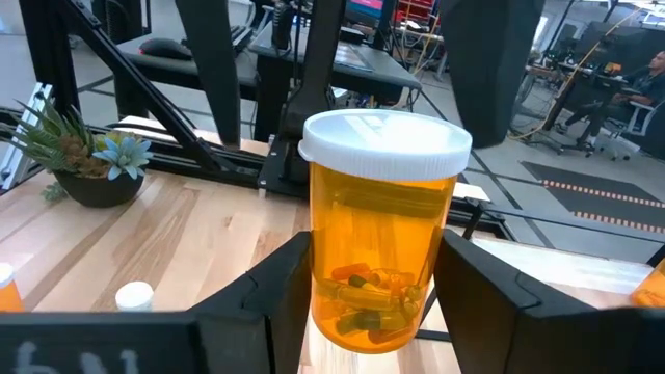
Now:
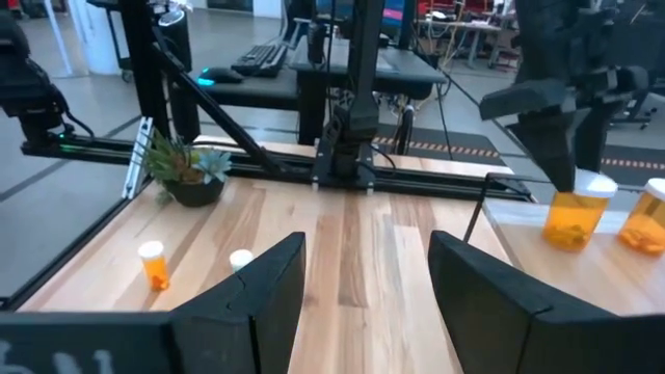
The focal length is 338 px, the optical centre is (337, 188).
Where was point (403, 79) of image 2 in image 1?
[374, 79]
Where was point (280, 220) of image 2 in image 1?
[210, 234]
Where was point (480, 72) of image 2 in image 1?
[447, 86]
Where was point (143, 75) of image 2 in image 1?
[41, 29]
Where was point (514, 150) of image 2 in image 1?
[474, 165]
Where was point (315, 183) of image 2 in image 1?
[262, 188]
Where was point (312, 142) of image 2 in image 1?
[266, 139]
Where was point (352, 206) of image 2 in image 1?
[304, 221]
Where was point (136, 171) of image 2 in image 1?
[19, 154]
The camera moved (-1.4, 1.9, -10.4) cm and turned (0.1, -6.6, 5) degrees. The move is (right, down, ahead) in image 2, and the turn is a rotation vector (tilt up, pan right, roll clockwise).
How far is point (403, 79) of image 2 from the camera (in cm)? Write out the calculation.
In image 1: (374, 79)
Lens distortion: small
Corrected for the turn = (374, 79) rotated by (-0.1, 6.6, -5) degrees = (404, 73)
Disparity in y = 73 - 79 = -6 px, too small to triangulate
Depth ≈ 98.8 cm
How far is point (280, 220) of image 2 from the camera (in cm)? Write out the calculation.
In image 1: (210, 234)
Lens distortion: small
Corrected for the turn = (210, 234) rotated by (-0.1, 6.6, -5) degrees = (257, 242)
Disparity in x = 257 - 280 = -23 px
Pixels from centre = 257 - 337 = -80 px
Depth = (focal length × move right - pixels from centre × move ahead) / disparity = (338 × (-1.4) - (-80) × (-10.4)) / (-23) = (-473.2 - 832) / (-23) = -1305.2 / (-23) = 56.7 cm
